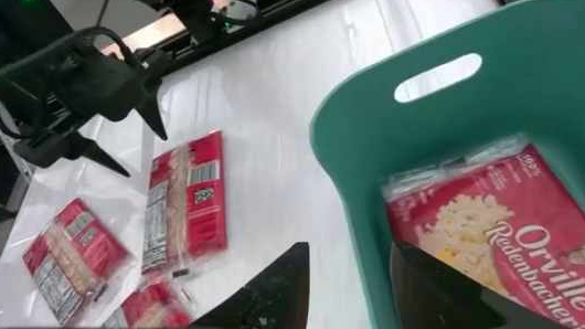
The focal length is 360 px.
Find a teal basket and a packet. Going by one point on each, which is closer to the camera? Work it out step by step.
Teal basket: at (566, 86), depth ≈ 23.3 cm
Packet: at (75, 254), depth ≈ 43.3 cm
Depths: 23.3 < 43.3
Closer: teal basket
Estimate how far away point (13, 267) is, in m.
0.490
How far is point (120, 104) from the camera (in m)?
0.338
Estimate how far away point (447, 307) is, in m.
0.069
